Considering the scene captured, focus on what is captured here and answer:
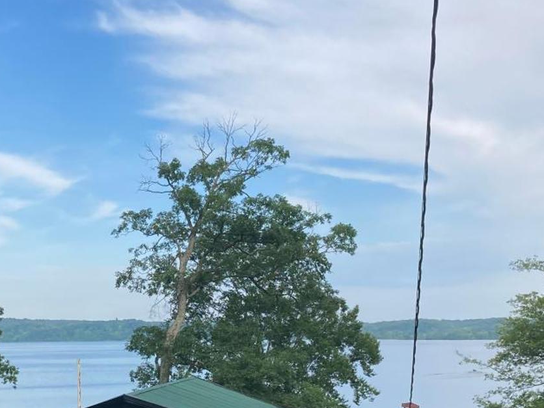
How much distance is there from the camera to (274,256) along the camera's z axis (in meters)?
42.1

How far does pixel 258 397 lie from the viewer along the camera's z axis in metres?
40.1

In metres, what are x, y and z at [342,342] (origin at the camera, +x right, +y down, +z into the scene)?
(3.07, 6.18, 42.46)

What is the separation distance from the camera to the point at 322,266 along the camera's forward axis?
4283 centimetres

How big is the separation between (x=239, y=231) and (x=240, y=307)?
3.43m

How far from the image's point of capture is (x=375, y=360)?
4345 cm

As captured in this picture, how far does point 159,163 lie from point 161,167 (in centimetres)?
22

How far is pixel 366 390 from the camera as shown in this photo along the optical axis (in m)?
42.6

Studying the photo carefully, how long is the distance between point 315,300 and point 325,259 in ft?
6.18

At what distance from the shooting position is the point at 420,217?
1406 centimetres

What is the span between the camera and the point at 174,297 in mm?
43564

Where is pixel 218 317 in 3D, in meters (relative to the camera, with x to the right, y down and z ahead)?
(-2.47, 5.24, 43.44)

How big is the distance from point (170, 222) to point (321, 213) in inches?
273

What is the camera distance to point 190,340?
41.8 metres

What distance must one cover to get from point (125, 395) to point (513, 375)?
53.7 feet

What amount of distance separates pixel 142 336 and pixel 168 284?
8.97 ft

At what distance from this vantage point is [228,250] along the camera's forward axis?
4326cm

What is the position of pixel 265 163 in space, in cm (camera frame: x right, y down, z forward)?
(-37, -187, 4391)
